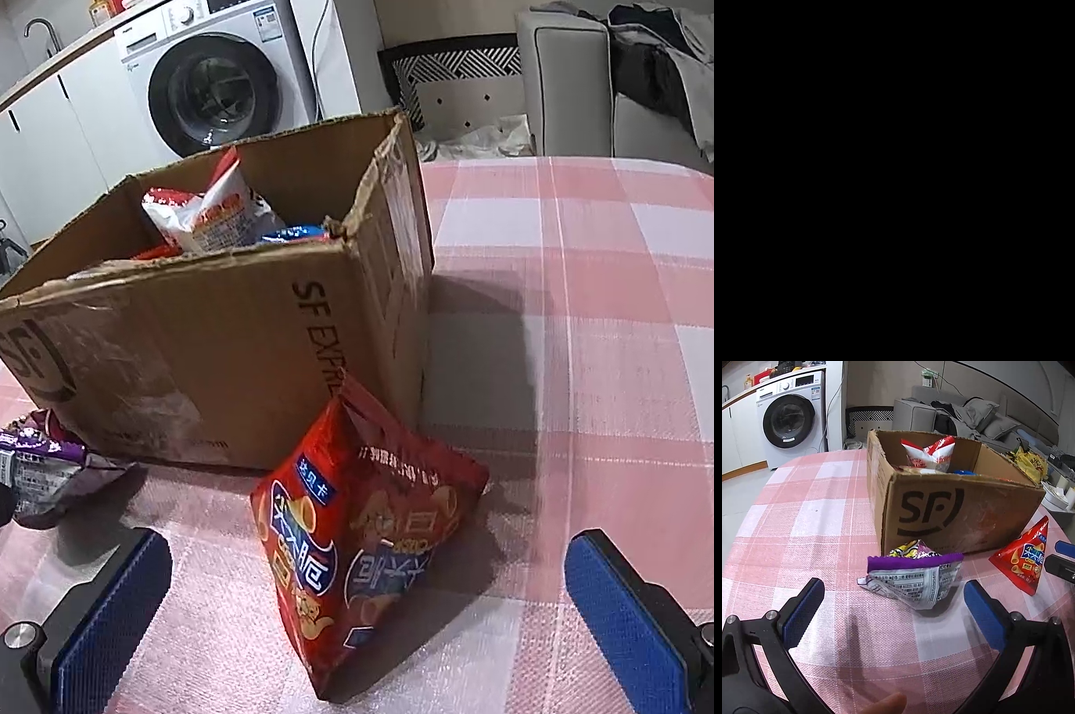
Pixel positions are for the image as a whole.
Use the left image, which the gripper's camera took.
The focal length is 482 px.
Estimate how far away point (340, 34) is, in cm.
166.5
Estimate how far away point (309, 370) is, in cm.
17.2
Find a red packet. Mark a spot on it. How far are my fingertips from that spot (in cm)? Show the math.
Where the fingertips would meet: at (372, 534), depth ≈ 12.9 cm
Red packet: at (362, 549), depth ≈ 15.0 cm
Forward = object depth - fingertip depth = 15.0 - 12.9 = 2.1 cm
Right of the fingertips ≈ -0.3 cm
Down from the fingertips ≈ 1.1 cm
Total distance = √(forward² + right² + down²) = √(2.1² + (-0.3)² + 1.1²) = 2.4 cm
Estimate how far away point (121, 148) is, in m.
2.004
